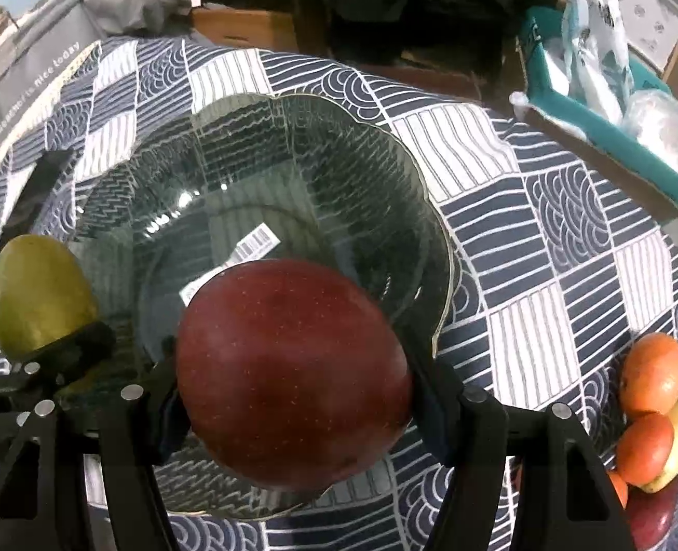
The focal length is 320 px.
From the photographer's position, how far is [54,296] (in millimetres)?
93

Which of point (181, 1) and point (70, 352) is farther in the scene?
point (181, 1)

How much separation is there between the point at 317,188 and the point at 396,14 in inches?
14.14

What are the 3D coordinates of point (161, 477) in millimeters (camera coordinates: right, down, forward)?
(-102, 127, 145)

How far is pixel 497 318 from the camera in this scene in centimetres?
16.2

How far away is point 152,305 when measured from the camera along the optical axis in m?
0.193

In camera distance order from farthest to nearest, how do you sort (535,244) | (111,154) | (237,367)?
(111,154), (535,244), (237,367)

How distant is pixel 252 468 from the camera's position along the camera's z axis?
0.231ft

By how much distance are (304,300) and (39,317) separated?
11.1 centimetres

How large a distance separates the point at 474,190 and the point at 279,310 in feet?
0.523

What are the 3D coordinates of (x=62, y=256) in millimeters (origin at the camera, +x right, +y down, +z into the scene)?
(-123, -6, 104)

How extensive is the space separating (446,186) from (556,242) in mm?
89

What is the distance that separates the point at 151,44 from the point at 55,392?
1.272 ft

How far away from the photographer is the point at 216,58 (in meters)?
0.235

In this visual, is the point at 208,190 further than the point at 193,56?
No

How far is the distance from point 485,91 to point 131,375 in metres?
0.668

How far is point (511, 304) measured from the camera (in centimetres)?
16.7

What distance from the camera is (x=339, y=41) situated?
1.934 feet

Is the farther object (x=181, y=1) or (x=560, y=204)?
(x=181, y=1)

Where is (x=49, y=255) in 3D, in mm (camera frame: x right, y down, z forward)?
(-126, -6, 97)

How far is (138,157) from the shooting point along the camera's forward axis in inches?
9.00

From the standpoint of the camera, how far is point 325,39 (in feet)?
2.016

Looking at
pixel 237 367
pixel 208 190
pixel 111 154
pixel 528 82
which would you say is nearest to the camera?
pixel 237 367
